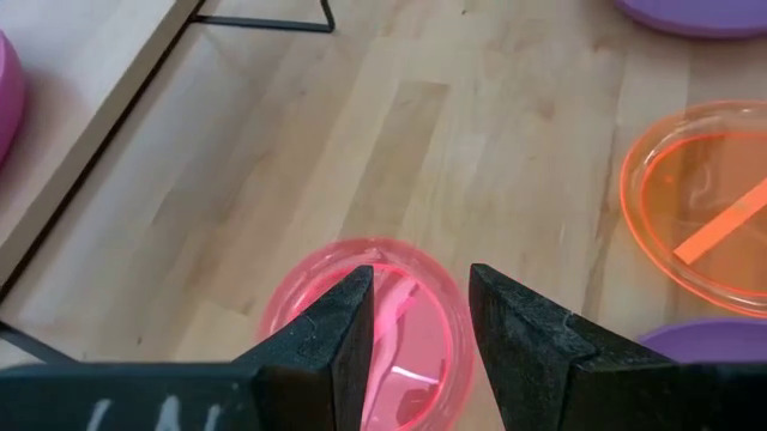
Looking at the image, is the orange plate at (693,174) situated on the gripper's left or right?
Answer:
Right.
Looking at the image, is the purple plate at (710,340) situated on the gripper's left or right?
Answer:
Right.
